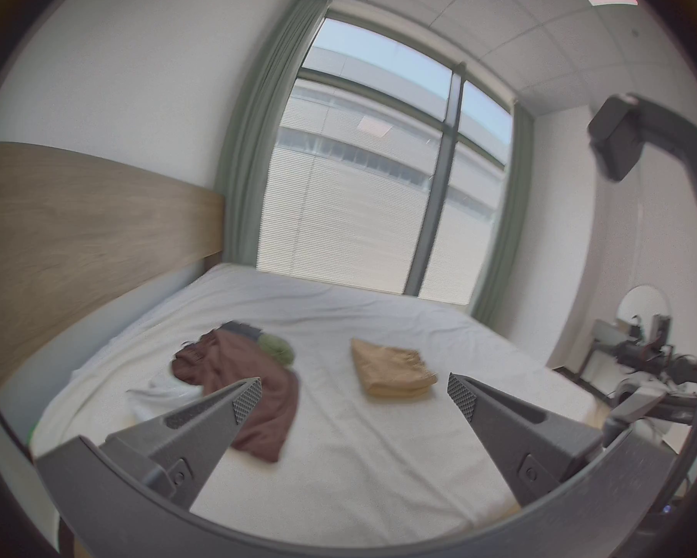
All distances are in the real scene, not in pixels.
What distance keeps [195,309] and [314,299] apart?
0.602 metres

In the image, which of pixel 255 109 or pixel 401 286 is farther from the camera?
pixel 401 286

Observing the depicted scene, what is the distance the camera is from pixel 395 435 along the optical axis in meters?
0.385

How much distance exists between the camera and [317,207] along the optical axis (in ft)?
4.854

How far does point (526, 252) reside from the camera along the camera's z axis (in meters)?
1.682

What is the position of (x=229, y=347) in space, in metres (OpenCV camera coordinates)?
(-0.296, 0.170, 0.439)

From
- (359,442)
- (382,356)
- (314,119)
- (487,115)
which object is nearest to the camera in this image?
(359,442)

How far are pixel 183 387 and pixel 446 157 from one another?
216.1 cm

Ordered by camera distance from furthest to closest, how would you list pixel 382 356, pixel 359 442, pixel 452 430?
pixel 382 356, pixel 452 430, pixel 359 442

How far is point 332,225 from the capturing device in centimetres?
154.3

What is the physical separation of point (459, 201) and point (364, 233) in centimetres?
99.2

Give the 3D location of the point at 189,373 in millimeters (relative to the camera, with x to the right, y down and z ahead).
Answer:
(-338, 199, 330)

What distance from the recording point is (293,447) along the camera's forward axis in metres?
0.307

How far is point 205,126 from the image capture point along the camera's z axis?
75.7cm

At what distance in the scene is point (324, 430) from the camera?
0.367 m

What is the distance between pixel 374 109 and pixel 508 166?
1.498 metres

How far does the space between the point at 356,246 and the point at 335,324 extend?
0.914 m

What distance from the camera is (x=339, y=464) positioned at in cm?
29.3

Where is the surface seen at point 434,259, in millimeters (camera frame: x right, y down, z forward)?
(792, -181, 1748)

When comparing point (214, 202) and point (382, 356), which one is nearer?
point (382, 356)

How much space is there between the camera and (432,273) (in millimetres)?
1776

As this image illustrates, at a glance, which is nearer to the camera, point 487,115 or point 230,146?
point 230,146

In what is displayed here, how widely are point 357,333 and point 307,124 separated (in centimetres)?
154.9
